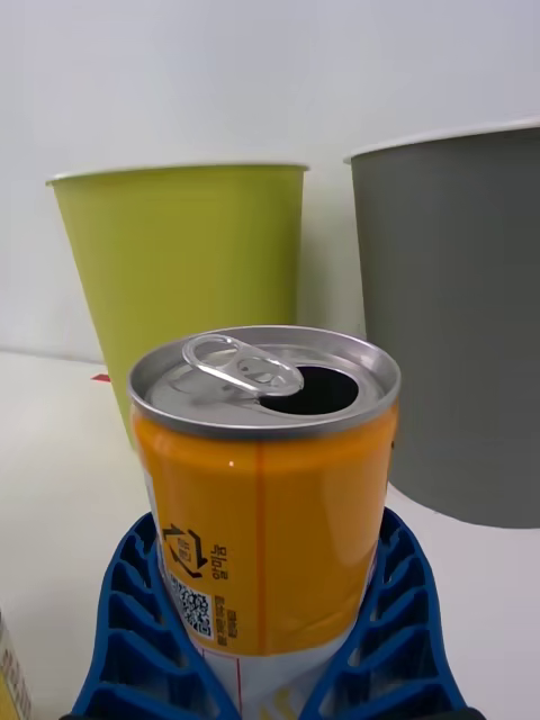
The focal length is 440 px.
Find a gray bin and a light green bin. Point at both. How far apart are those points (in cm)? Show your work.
Gray bin: pixel (450, 315), depth ~ 24.4 cm
Light green bin: pixel (180, 260), depth ~ 29.4 cm
Gap across the image ~ 16.5 cm
Depth gap = 29.4 - 24.4 = 5.0 cm
Straight-line distance = sqrt(gap across the image**2 + depth gap**2) = sqrt(16.5**2 + 5.0**2) = 17.2 cm
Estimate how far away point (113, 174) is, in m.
0.27
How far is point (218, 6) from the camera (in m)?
0.40
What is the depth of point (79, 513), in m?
0.32
